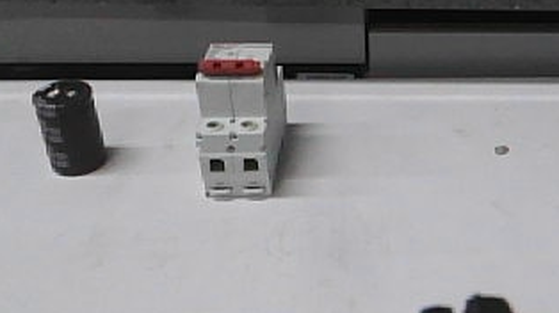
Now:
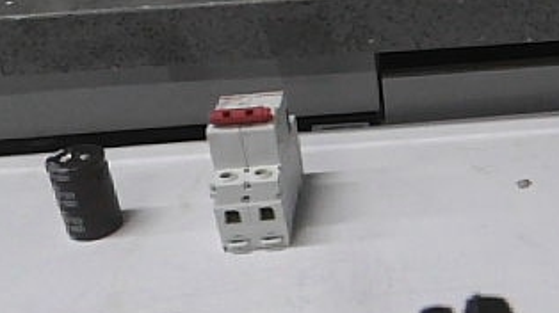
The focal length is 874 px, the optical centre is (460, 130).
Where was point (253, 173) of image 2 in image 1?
[240, 124]
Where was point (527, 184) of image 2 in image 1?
[505, 150]
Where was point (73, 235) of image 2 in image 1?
[57, 170]
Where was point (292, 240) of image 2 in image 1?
[274, 191]
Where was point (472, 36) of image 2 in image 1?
[462, 0]
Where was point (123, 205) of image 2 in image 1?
[107, 142]
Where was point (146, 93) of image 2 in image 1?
[133, 28]
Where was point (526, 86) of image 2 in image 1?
[510, 51]
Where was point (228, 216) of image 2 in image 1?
[213, 164]
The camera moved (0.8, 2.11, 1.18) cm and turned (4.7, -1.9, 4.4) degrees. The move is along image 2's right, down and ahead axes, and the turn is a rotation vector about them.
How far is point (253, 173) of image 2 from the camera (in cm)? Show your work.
Match in image 1: (240, 124)
Lens distortion: small
Without the rotation = (240, 124) rotated by (-4.7, 1.9, -4.4) degrees = (273, 211)
Parallax in y = 211 - 173 = 38 px
Pixels from centre = 211 - 130 = 81 px
Depth = (focal length × move down - pixels from centre × move ahead) / parallax = (874 × 2.11 - 81 × 1.18) / 38 = (1844.14 - 95.58) / 38 = 1748.56 / 38 = 46.0 cm
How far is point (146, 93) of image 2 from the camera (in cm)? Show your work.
Match in image 1: (133, 28)
Lens distortion: small
Without the rotation = (133, 28) rotated by (-4.7, 1.9, -4.4) degrees = (163, 125)
Parallax in y = 125 - 93 = 32 px
Pixels from centre = 125 - 130 = -5 px
Depth = (focal length × move down - pixels from centre × move ahead) / parallax = (874 × 2.11 - (-5) × 1.18) / 32 = (1844.14 - (-5.9)) / 32 = 1850.04 / 32 = 57.8 cm
